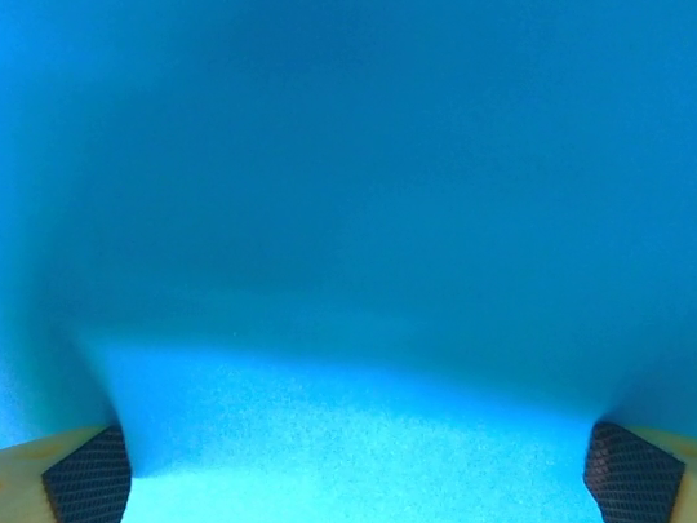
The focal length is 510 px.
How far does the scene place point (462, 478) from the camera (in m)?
0.09

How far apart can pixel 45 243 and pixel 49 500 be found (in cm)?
3.7

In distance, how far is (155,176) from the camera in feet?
0.24

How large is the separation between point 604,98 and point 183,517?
4.07 inches

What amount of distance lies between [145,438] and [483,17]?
0.09 metres

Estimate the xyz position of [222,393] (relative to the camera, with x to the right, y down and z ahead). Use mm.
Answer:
(-22, 23, 87)

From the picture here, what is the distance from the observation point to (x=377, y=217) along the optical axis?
0.07 metres

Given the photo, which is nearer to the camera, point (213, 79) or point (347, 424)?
point (213, 79)

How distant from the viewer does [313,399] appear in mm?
87

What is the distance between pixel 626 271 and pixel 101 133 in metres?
0.08

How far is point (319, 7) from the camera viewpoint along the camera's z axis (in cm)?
6.4

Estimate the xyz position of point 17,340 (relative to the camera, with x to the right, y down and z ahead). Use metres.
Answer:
(-0.055, 0.013, 0.084)

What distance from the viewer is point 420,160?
7.1cm

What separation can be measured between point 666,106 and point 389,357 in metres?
0.05

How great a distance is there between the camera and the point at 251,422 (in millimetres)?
89

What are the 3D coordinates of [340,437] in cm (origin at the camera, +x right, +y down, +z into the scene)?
(-0.1, 3.1, 9.0)

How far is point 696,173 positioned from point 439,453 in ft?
0.20

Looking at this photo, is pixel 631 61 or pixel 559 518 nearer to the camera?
pixel 631 61

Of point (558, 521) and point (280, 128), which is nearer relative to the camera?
point (280, 128)

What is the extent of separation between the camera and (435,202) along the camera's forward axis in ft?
0.24

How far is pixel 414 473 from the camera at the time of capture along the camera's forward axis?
3.66 inches
